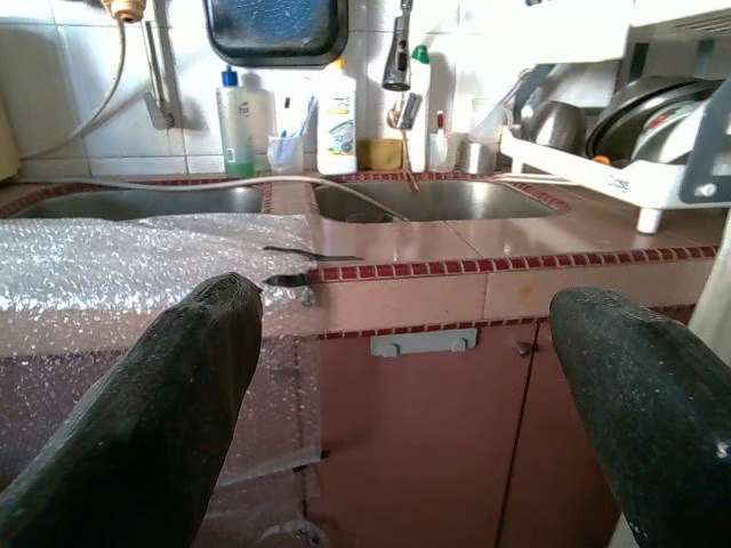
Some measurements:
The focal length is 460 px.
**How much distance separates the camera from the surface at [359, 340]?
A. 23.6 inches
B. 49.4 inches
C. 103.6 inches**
A

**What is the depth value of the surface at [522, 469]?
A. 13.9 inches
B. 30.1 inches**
B

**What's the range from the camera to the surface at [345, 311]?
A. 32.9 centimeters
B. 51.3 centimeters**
B

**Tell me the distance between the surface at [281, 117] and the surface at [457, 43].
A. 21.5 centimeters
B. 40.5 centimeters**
B

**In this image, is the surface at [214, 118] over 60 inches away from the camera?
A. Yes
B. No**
B

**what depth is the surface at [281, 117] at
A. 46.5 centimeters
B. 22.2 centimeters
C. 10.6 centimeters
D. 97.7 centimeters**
D

